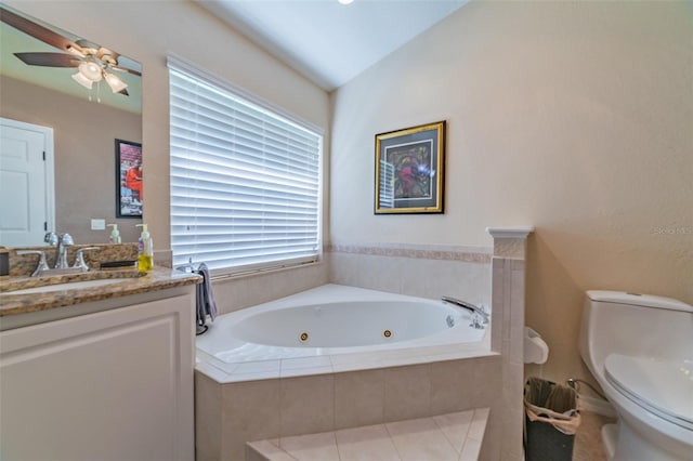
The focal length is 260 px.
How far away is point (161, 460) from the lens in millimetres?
1045

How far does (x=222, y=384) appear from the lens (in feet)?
3.48

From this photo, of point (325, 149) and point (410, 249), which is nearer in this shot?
point (410, 249)

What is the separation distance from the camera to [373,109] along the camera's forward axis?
2480 mm

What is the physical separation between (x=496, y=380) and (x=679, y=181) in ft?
4.93

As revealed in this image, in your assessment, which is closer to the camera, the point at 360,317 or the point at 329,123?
the point at 360,317

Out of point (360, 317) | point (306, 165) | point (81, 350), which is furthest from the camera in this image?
point (306, 165)

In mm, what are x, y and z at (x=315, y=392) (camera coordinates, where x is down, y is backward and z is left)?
(696, -1132, 133)

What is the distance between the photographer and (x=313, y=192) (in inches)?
106

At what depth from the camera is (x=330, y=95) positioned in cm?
278

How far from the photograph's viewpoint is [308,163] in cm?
260

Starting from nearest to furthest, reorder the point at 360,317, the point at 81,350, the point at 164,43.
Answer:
the point at 81,350, the point at 164,43, the point at 360,317

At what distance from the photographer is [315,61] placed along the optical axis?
2297 mm

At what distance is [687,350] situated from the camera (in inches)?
52.9

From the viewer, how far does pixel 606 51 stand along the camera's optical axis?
160 centimetres

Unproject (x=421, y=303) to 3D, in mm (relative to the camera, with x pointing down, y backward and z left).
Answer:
(591, -2127, -608)

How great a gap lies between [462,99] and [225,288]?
2.28 m

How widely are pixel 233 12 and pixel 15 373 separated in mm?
2093

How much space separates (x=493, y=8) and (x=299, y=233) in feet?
7.67

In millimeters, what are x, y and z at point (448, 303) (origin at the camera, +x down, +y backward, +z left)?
(558, -2008, -781)

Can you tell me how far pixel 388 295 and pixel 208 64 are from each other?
218cm

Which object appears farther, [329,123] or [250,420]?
[329,123]

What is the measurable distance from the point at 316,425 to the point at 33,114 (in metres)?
1.79
